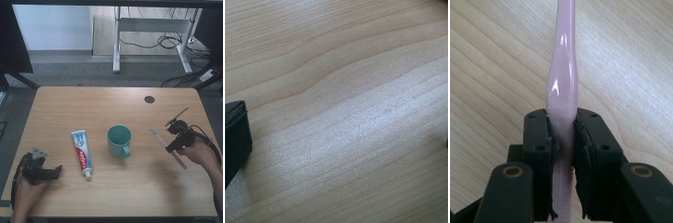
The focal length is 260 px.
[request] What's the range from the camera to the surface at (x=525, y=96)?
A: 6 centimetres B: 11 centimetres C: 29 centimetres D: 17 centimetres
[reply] D
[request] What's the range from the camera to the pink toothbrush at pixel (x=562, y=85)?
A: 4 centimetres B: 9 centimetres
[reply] B
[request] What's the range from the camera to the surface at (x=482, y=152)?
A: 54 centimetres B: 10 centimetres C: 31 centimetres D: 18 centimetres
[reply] D
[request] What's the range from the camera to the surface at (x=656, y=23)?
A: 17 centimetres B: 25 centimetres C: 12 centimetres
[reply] A
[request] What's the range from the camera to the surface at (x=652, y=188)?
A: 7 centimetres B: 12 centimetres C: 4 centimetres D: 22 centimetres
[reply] A
